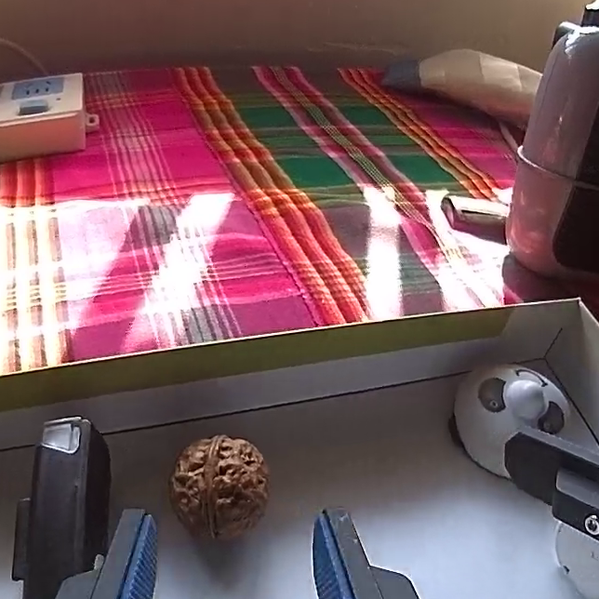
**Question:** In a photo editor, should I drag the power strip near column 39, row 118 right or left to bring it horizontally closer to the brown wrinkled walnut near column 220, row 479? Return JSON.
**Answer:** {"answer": "right"}

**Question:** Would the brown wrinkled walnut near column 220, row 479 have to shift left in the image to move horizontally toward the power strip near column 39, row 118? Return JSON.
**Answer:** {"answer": "yes"}

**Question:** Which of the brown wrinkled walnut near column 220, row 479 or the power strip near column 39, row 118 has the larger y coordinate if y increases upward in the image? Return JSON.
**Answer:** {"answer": "the power strip"}

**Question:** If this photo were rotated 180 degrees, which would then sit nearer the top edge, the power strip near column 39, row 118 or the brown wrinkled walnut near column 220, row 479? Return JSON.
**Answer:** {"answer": "the brown wrinkled walnut"}

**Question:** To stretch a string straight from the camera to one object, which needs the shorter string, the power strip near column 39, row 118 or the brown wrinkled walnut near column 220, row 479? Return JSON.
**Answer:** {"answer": "the brown wrinkled walnut"}

